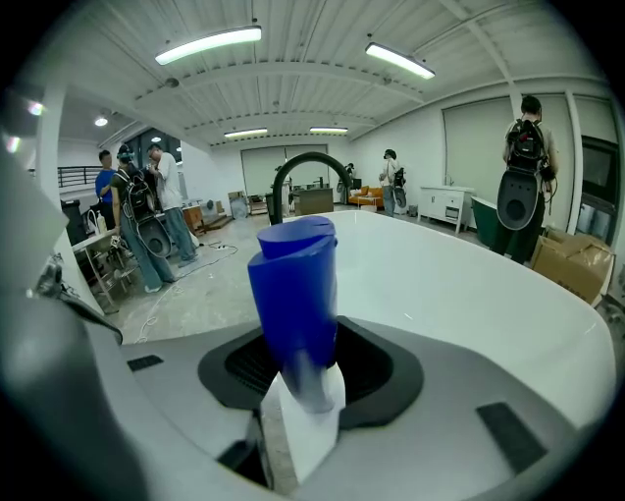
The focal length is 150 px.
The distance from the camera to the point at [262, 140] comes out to 4.54 metres.
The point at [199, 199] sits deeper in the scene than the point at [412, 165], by 1.47 metres.
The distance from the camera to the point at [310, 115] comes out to 3.26 metres.
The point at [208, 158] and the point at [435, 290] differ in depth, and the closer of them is the point at [435, 290].
